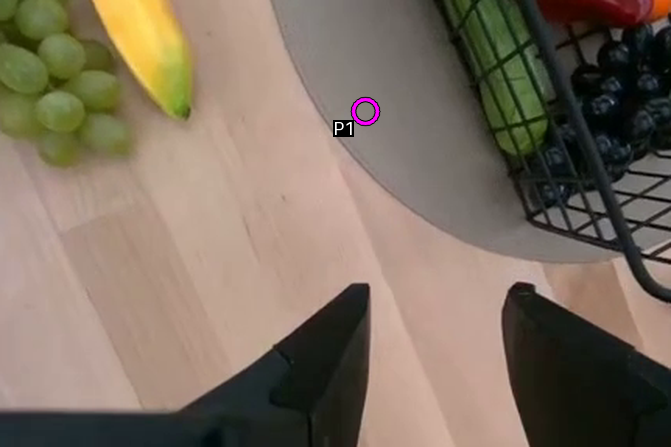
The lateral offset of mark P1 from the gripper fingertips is 3 cm left.
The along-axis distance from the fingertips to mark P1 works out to 19 cm.
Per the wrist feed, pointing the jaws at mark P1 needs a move up.
